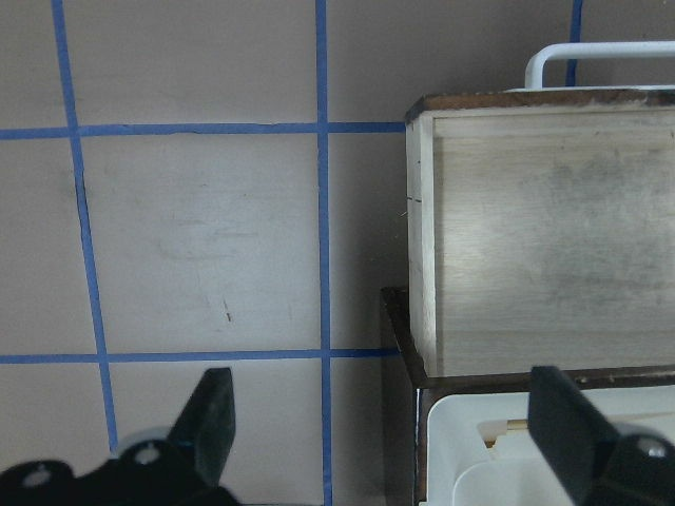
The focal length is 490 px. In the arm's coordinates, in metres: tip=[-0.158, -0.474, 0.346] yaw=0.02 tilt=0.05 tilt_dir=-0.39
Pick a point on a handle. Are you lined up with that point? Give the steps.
Handle: pixel (650, 50)
Going straight down, the gripper lands at: (350, 214)
Gap right in the picture ~ 0.223 m
Gap up in the picture ~ 0.135 m
Picture right, in the arm's axes = (cos(yaw), sin(yaw)) = (cos(0.02), sin(0.02)) = (1.000, 0.020)
Picture up, in the arm's axes = (-sin(yaw), cos(yaw)) = (-0.020, 1.000)
Move = gap right * picture right + gap up * picture up = 0.223 * (1.000, 0.020) + 0.135 * (-0.020, 1.000) = (0.220, 0.139) m
Target = tip + move = (-0.158, -0.474) + (0.220, 0.139) = (0.062, -0.335) m
Length of the move = sqrt(0.220**2 + 0.139**2) = 0.260 m
Lined up (within 0.02 m)? 0.260 >= 0.02, so no
